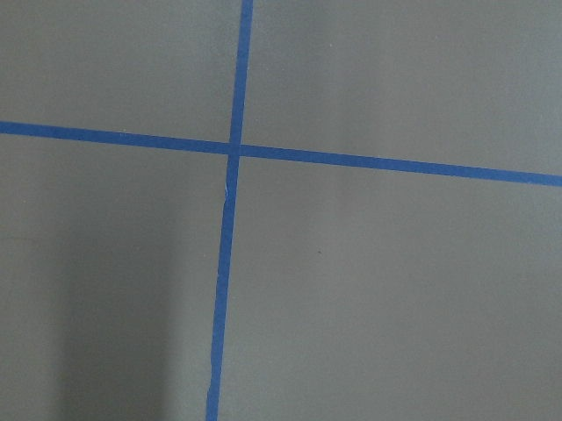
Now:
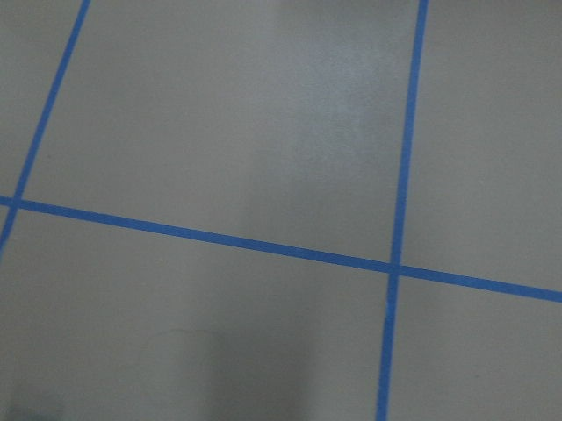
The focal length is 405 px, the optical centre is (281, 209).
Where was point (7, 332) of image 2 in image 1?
out of view
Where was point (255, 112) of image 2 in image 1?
out of view
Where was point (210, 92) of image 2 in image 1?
out of view
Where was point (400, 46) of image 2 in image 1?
out of view
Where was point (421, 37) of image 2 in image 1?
out of view
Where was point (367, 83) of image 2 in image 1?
out of view
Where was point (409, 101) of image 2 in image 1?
out of view
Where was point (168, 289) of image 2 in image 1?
out of view
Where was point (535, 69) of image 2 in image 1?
out of view
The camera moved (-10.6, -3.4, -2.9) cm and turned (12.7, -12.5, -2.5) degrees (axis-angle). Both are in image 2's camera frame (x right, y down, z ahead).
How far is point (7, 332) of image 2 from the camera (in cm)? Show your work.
Match in image 1: out of view, so can't triangulate
Depth ≈ 40.7 cm
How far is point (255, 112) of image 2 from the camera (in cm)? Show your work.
Match in image 1: out of view, so can't triangulate
Depth ≈ 44.8 cm
